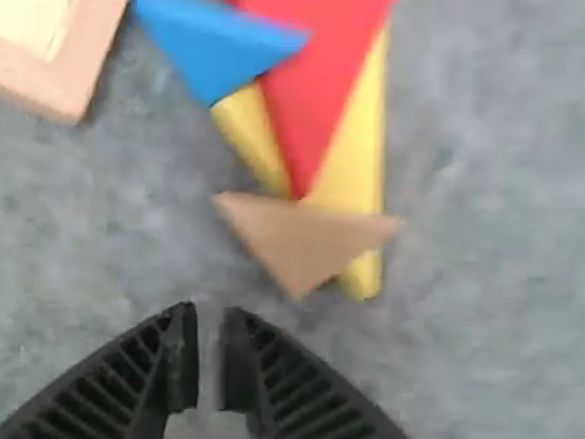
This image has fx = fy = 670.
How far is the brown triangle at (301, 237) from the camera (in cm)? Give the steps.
True size ≈ 2.6 cm
Edges: (293, 297), (307, 204)
Apparent size = √((307 - 293)² + (297 - 204)²) = 94 px
Distance from the camera = focal length · true size / apparent size = 670 · 2.6 / 94 = 18.5 cm
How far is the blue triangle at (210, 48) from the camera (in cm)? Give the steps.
True size ≈ 2.5 cm
Edges: (195, 96), (224, 5)
Apparent size = √((224 - 195)² + (96 - 5)²) = 96 px
Distance from the camera = focal length · true size / apparent size = 670 · 2.5 / 96 = 17.4 cm
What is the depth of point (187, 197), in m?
0.18
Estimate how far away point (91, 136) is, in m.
0.17
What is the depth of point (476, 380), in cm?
21.7
